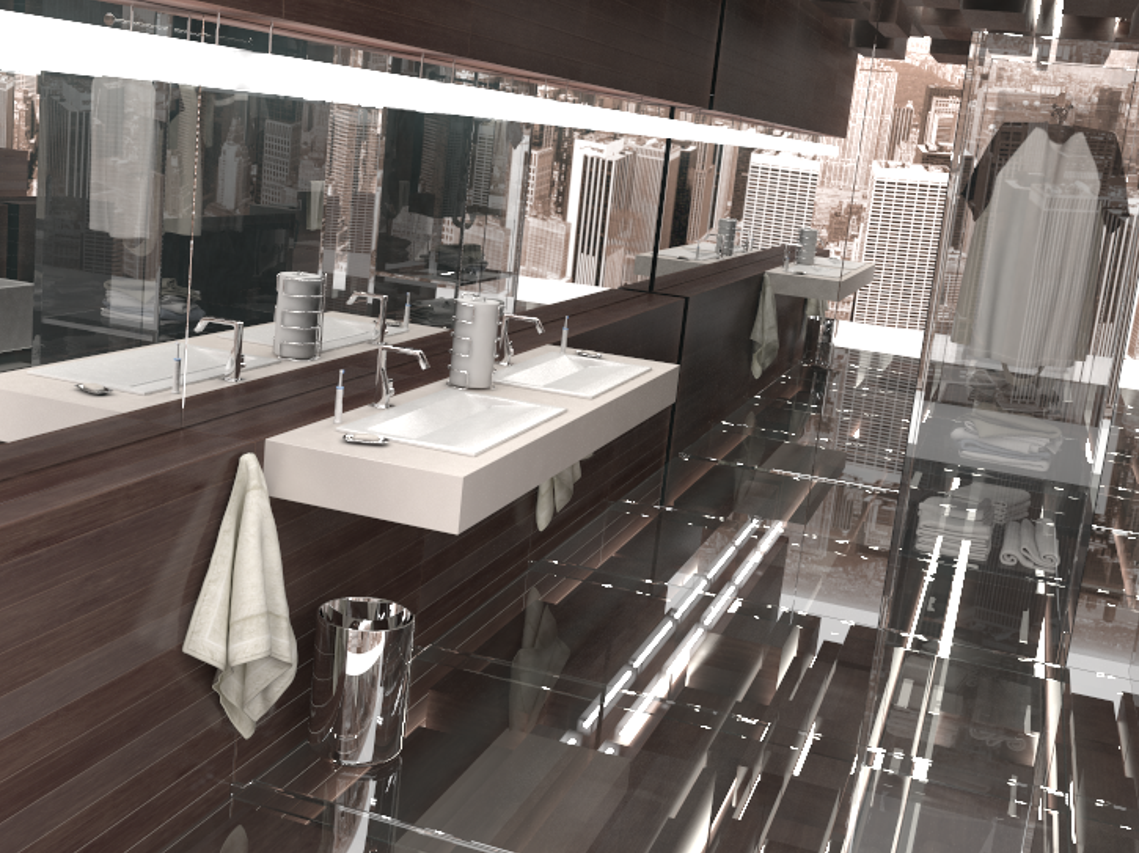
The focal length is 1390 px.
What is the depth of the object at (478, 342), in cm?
401.0
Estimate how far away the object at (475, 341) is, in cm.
401.6
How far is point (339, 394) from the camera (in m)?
3.37
